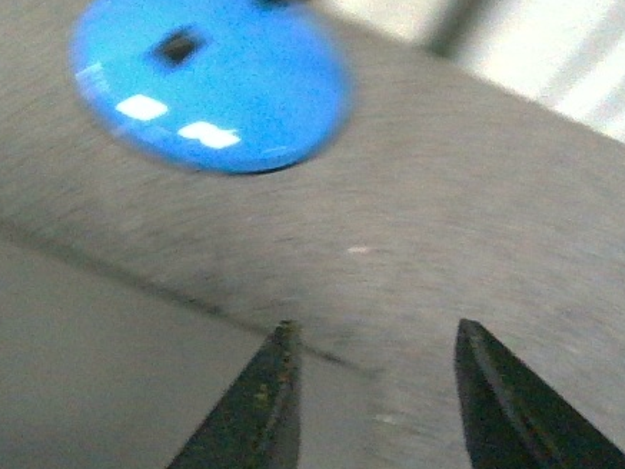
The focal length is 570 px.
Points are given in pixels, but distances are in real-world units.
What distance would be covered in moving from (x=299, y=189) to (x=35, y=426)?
0.18m

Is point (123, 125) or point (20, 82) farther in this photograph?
point (20, 82)

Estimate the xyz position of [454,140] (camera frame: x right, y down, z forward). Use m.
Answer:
(0.099, -0.066, 0.394)

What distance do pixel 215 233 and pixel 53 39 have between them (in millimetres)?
164

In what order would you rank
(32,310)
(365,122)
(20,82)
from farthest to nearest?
1. (365,122)
2. (20,82)
3. (32,310)

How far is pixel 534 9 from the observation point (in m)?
0.34

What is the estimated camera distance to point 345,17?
1.235ft

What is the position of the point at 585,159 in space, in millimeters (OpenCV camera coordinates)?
(206, -57, 422)

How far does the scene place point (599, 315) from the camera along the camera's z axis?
0.34m

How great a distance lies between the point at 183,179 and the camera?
1.026 feet

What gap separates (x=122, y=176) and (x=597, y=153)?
34.0 centimetres

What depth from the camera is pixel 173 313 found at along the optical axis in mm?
267

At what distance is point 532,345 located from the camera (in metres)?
0.31

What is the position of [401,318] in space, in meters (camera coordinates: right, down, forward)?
(0.047, 0.044, 0.301)

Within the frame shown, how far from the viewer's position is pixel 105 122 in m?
0.31

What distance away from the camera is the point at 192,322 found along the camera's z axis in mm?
268

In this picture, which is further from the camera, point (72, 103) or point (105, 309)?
point (72, 103)

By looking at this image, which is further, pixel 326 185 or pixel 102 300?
pixel 326 185

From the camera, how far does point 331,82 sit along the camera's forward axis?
1.144 ft

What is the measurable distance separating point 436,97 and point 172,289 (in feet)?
0.80

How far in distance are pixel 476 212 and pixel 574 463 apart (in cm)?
31.4

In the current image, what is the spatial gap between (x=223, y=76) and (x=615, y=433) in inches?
10.82

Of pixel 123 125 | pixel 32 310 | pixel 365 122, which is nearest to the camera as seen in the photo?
pixel 32 310
